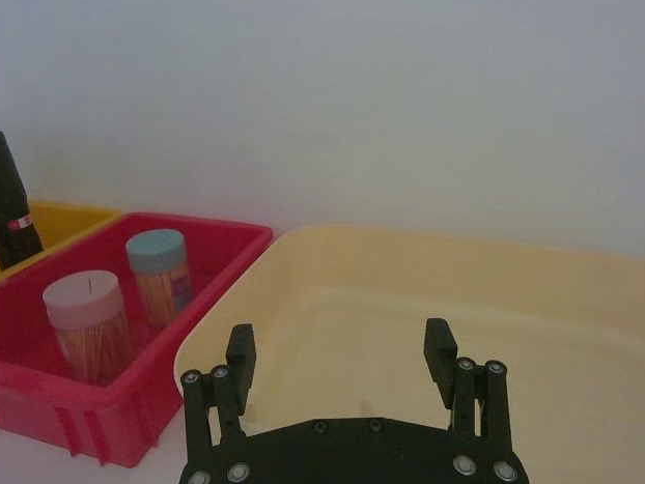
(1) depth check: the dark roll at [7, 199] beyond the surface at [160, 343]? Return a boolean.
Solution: True
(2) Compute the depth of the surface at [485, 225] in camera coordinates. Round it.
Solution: 37 cm.
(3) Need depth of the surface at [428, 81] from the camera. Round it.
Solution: 34 cm.
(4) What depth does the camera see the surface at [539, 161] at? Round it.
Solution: 34 cm.
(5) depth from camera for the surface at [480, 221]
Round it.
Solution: 37 cm.
